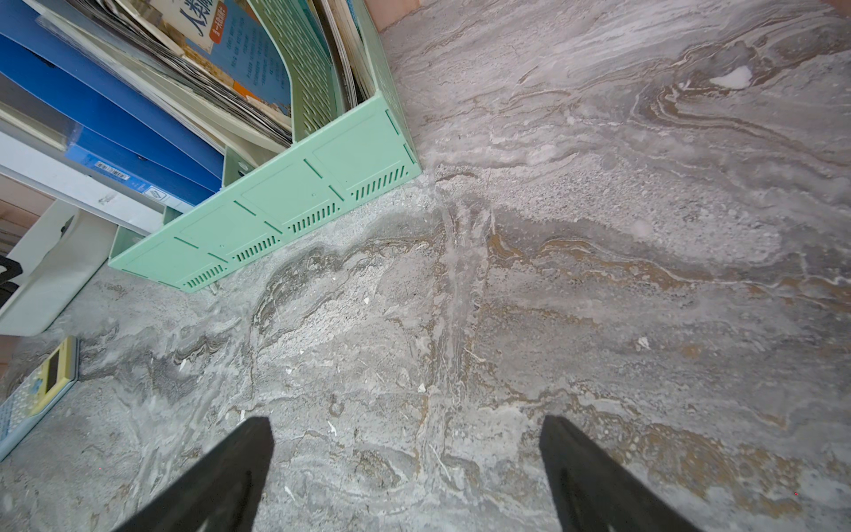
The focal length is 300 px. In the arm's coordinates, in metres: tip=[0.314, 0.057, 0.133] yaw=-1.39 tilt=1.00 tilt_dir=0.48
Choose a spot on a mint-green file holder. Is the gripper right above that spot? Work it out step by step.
Mint-green file holder: pixel (350, 158)
Going straight down, the gripper lands at: (488, 428)
Error right in the picture ≈ -0.088 m
Error up in the picture ≈ 0.199 m
Picture right, in the arm's axes = (cos(yaw), sin(yaw)) = (cos(-1.39), sin(-1.39)) = (0.180, -0.984)
Picture up, in the arm's axes = (-sin(yaw), cos(yaw)) = (0.984, 0.180)
Move = error right × picture right + error up × picture up = -0.088 × (0.180, -0.984) + 0.199 × (0.984, 0.180) = (0.180, 0.122) m
Target = tip + move = (0.314, 0.057) + (0.180, 0.122) = (0.494, 0.179) m
Distance to move = √(0.180² + 0.122²) = 0.217 m
Lined up (within 0.02 m)? 0.217 ≥ 0.02, so no
